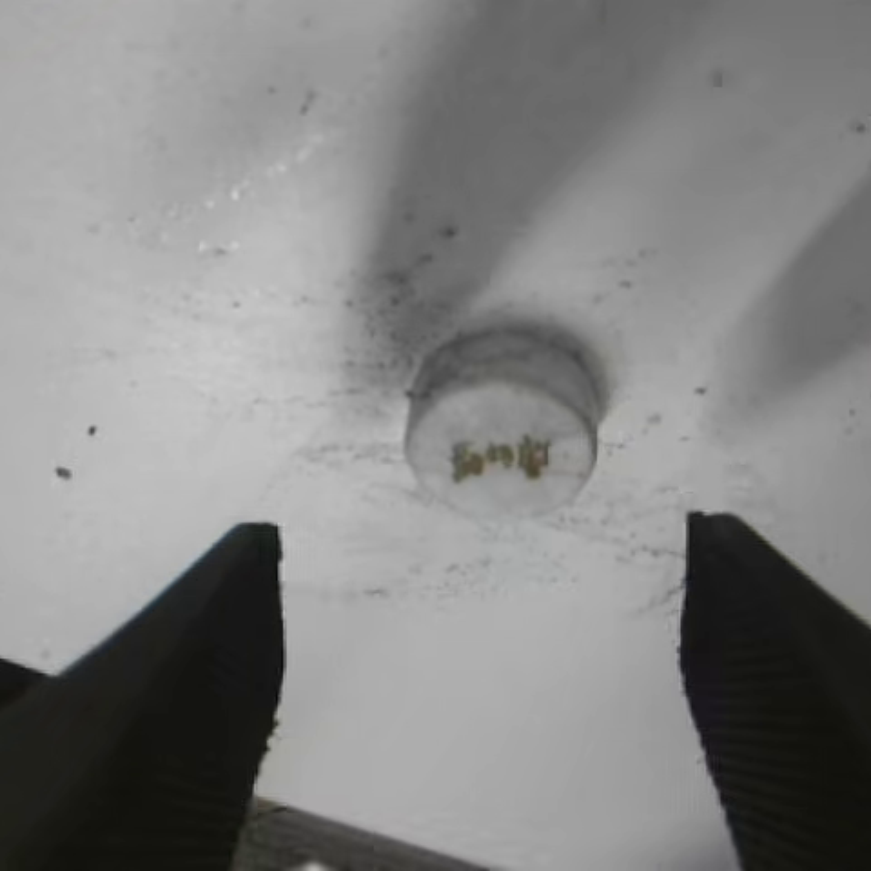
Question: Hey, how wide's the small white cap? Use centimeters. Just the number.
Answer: 2.8

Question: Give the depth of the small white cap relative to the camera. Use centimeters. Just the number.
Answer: 12.7

